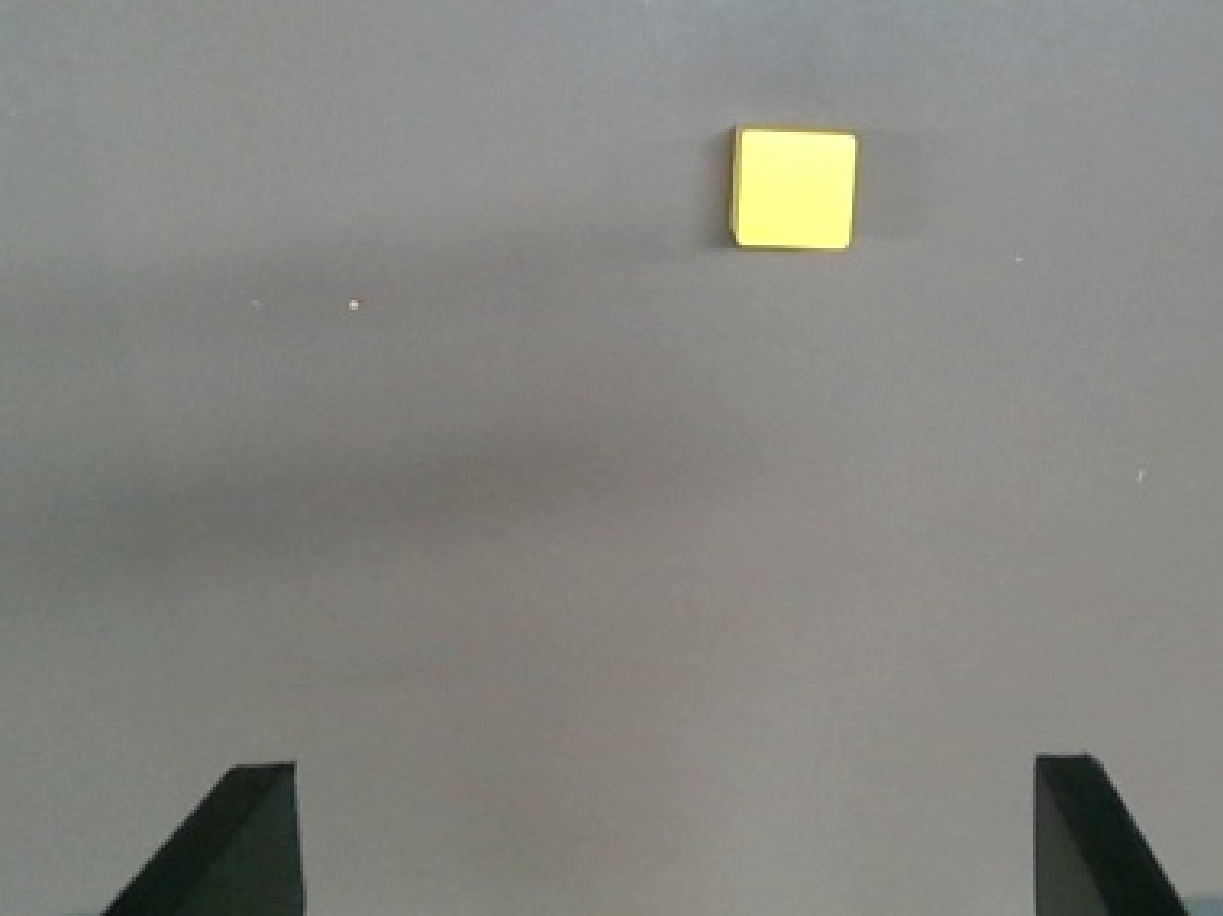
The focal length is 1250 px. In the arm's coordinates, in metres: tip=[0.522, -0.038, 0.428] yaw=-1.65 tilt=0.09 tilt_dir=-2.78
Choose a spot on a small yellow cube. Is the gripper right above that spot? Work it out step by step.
Small yellow cube: at (795, 175)
Where the gripper would land: (680, 270)
Error right in the image ≈ 0.051 m
Error up in the image ≈ 0.046 m
Image right, in the arm's axes = (cos(yaw), sin(yaw)) = (cos(-1.65), sin(-1.65)) = (-0.079, -0.997)
Image up, in the arm's axes = (-sin(yaw), cos(yaw)) = (0.997, -0.079)
Move = error right × image right + error up × image up = 0.051 × (-0.079, -0.997) + 0.046 × (0.997, -0.079) = (0.042, -0.054) m
New position = tip + move = (0.522, -0.038) + (0.042, -0.054) = (0.564, -0.092) m
Distance to move = √(0.042² + (-0.054)²) = 0.068 m
Lined up (within 0.02 m)? 0.068 ≥ 0.02, so no
